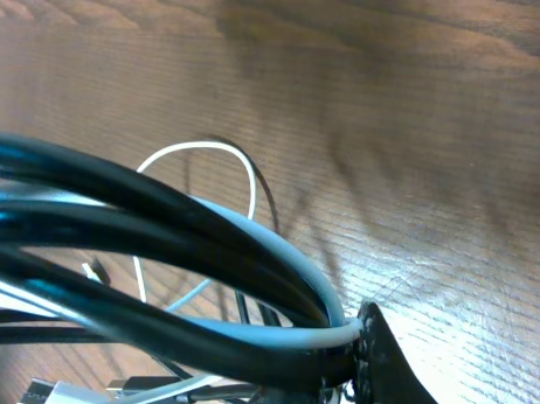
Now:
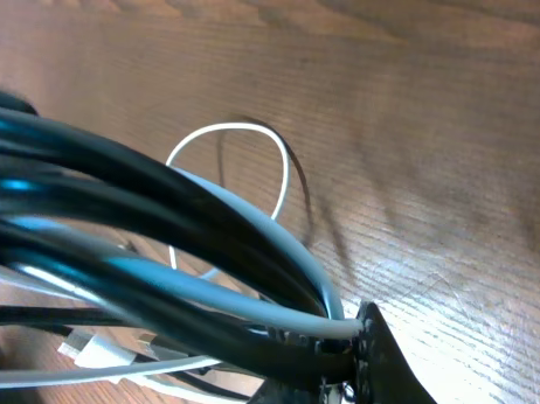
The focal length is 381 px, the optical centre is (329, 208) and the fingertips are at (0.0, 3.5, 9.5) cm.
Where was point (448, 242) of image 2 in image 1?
[408, 245]
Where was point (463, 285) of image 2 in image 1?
[424, 286]
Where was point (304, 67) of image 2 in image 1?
[263, 77]
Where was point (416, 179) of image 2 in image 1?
[376, 184]
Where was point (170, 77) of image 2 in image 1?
[130, 90]
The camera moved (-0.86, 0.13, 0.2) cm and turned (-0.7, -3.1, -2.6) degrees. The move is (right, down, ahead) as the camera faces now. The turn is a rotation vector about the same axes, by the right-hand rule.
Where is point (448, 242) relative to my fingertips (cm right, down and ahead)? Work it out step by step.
Same point in image 1: (408, 245)
Lens distortion: small
Corrected for the turn = (408, 245) rotated by (0.7, 3.1, 2.6) degrees = (428, 245)
Parallax in x = 428 - 448 = -20 px
Pixels from centre = 428 - 329 = 99 px
Depth = (focal length * move right - pixels from centre * move ahead) / parallax = (381 * (-0.86) - 99 * 0.2) / (-20) = (-327.66 - 19.8) / (-20) = -347.46 / (-20) = 17.4 cm
Right of the camera = (x - centre x) * depth / focal length = (448 - 329) * 17.4 / 381 = 5.4 cm
Down from the camera = (y - centre y) * depth / focal length = (242 - 208) * 17.4 / 381 = 1.6 cm
From the fingertips = (right, down, depth) - fingertips = (5.4, 1.6, 17.4) - (0.0, 3.5, 9.5) = (5.4, -1.9, 7.9) cm
Would the fingertips close on that exact spot? no
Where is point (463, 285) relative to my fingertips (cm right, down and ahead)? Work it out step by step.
Same point in image 1: (424, 286)
Lens distortion: small
Corrected for the turn = (424, 286) rotated by (0.7, 3.1, 2.6) degrees = (442, 287)
Parallax in x = 442 - 463 = -21 px
Pixels from centre = 442 - 329 = 113 px
Depth = (focal length * move right - pixels from centre * move ahead) / parallax = (381 * (-0.86) - 113 * 0.2) / (-21) = (-327.66 - 22.6) / (-21) = -350.26 / (-21) = 16.7 cm
Right of the camera = (x - centre x) * depth / focal length = (463 - 329) * 16.7 / 381 = 5.9 cm
Down from the camera = (y - centre y) * depth / focal length = (285 - 208) * 16.7 / 381 = 3.4 cm
From the fingertips = (right, down, depth) - fingertips = (5.9, 3.4, 16.7) - (0.0, 3.5, 9.5) = (5.9, -0.1, 7.2) cm
Would the fingertips close on that exact spot? no
